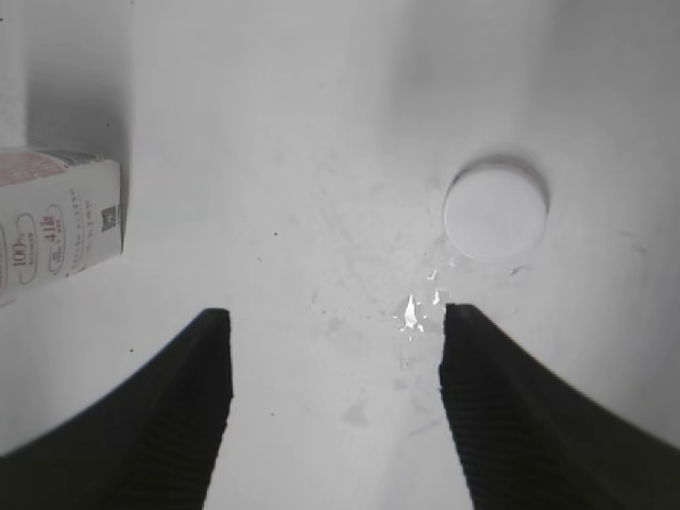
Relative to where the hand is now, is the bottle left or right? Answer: Relative to the gripper, the bottle is on the left.
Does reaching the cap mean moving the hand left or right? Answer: Relative to my fingers, the cap is on my right.
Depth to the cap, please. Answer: From where the picture was taken, the cap is about 209 mm away.
